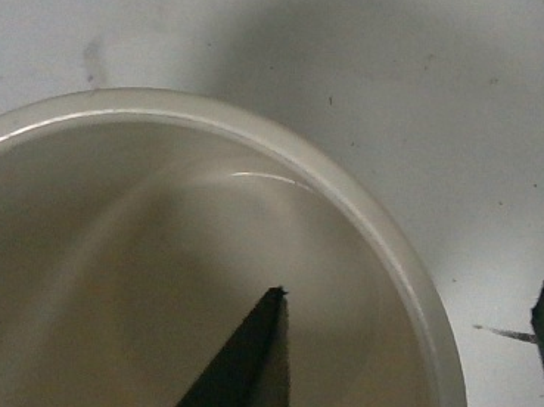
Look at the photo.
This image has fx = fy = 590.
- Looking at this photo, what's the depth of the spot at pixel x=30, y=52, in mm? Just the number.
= 180
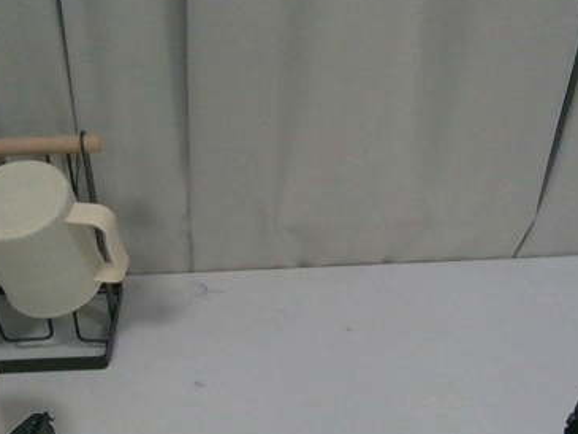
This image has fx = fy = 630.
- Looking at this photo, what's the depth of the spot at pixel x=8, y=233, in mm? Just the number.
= 407
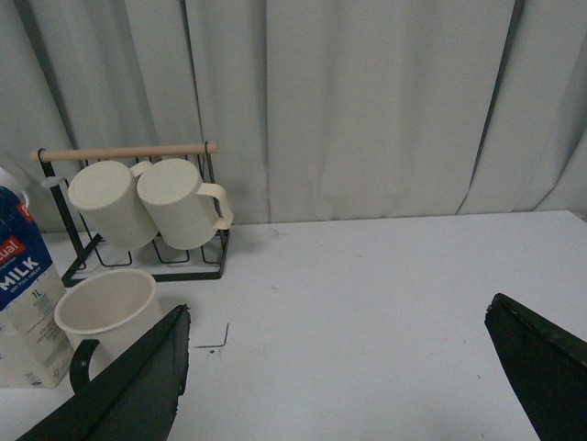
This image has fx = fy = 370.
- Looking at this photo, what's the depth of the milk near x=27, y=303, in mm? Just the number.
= 339
